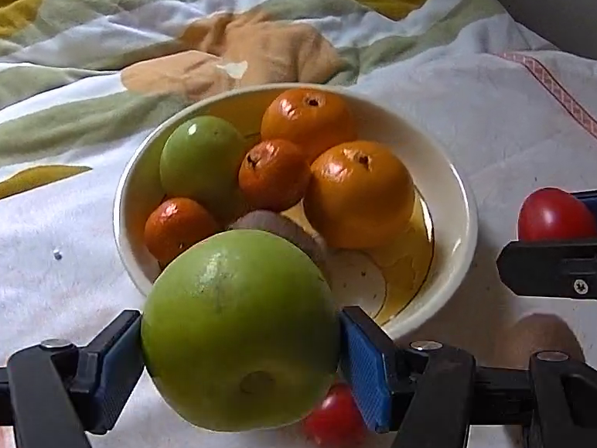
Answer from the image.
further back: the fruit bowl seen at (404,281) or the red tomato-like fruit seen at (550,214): The fruit bowl.
